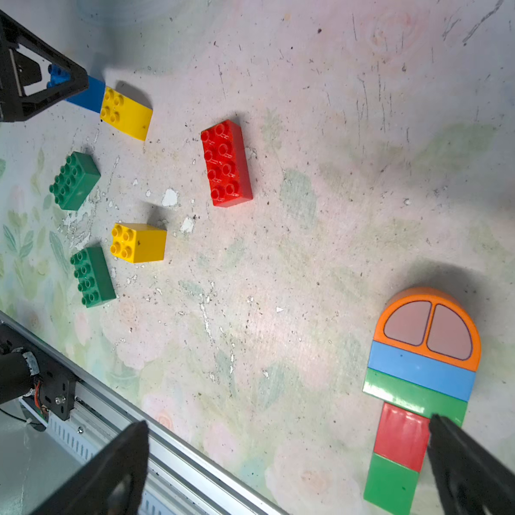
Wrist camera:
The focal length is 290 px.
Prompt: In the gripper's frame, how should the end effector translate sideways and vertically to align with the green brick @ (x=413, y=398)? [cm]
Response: right: 8.8cm; down: 7.3cm

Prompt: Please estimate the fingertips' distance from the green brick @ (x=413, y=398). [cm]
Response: about 13.7cm

